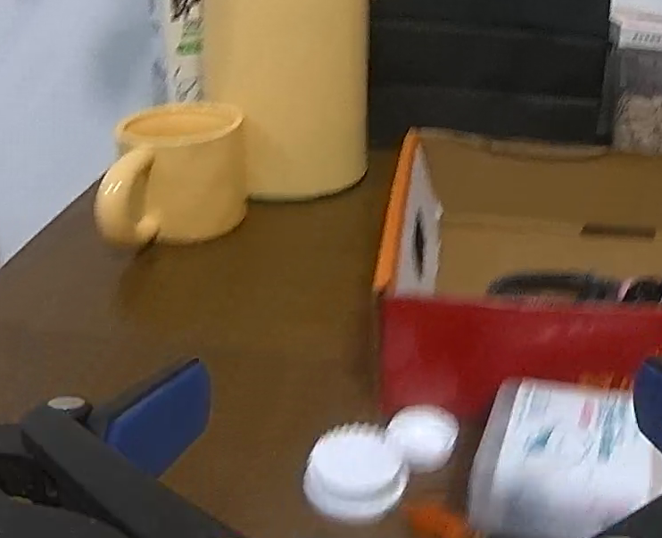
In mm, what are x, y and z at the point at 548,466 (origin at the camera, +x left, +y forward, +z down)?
(-74, 219, 71)

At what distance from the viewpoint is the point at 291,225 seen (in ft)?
1.63

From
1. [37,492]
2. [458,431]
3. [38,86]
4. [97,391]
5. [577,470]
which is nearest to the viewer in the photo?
[37,492]

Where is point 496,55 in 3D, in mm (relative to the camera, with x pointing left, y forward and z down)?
(-156, 598, -203)

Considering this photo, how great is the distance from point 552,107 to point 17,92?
0.69 metres

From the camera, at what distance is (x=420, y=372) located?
28.6cm

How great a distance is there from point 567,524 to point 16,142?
0.87 meters

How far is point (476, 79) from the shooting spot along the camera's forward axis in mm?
613

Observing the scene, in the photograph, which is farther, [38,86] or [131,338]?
[38,86]

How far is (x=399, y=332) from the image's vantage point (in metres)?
0.28

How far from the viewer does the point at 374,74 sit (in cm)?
63.0

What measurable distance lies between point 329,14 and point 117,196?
8.38 inches

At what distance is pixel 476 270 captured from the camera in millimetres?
432

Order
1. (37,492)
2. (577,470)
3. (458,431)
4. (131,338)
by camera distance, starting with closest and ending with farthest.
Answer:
1. (37,492)
2. (577,470)
3. (458,431)
4. (131,338)

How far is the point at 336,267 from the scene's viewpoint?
441 millimetres

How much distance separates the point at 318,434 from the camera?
30.2 centimetres

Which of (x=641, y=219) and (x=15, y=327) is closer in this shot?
(x=15, y=327)

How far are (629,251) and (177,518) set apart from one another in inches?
17.55

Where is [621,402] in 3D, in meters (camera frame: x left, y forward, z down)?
(-0.114, 0.244, 0.056)

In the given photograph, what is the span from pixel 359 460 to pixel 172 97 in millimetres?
438

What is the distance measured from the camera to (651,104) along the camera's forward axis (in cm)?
58.0

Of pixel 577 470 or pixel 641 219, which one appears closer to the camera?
pixel 577 470
